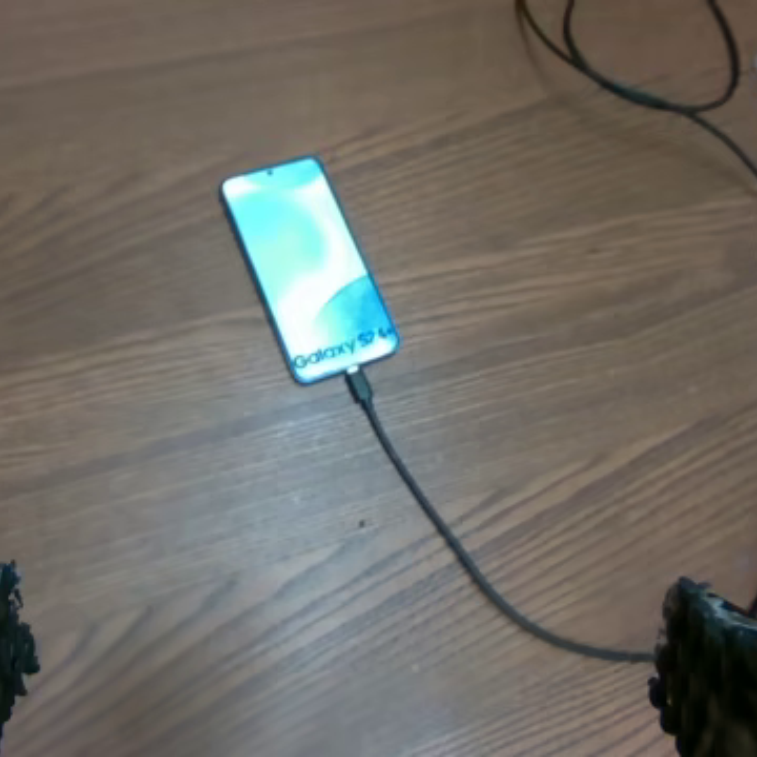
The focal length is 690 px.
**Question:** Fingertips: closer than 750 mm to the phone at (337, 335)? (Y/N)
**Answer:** Y.

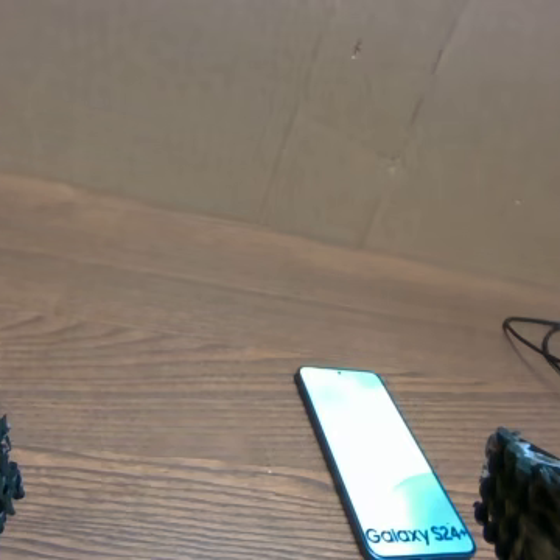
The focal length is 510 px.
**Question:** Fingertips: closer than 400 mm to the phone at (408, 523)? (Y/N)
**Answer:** Y.

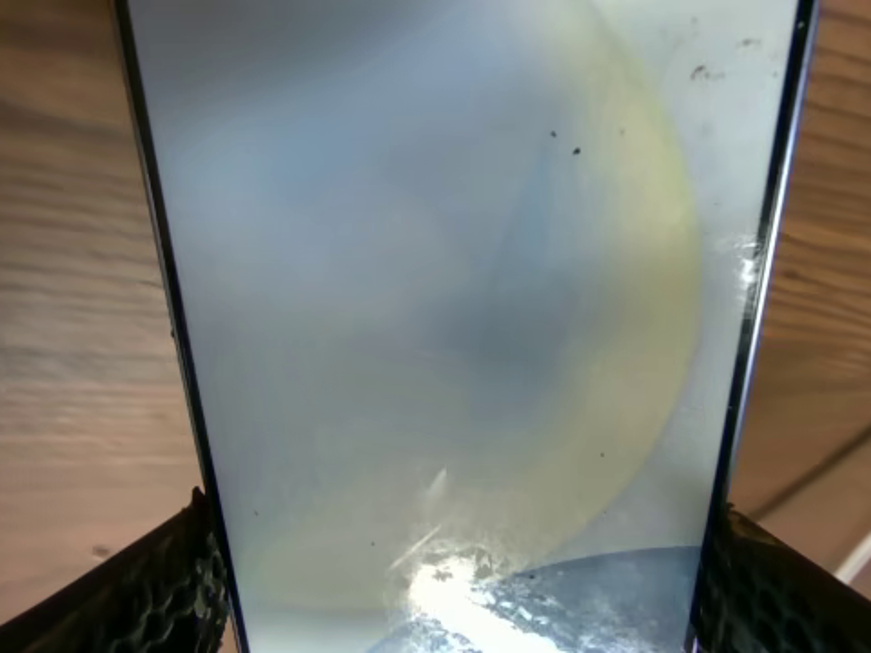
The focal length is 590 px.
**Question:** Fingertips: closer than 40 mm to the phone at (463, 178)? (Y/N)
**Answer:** N.

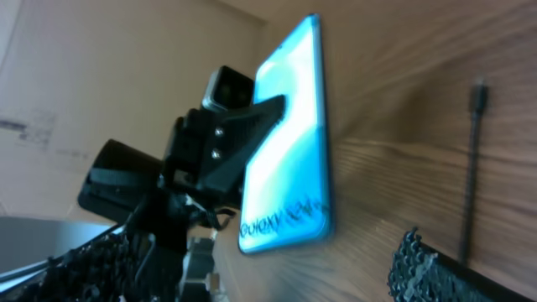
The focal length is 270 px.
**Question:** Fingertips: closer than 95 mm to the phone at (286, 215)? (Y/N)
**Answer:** Y.

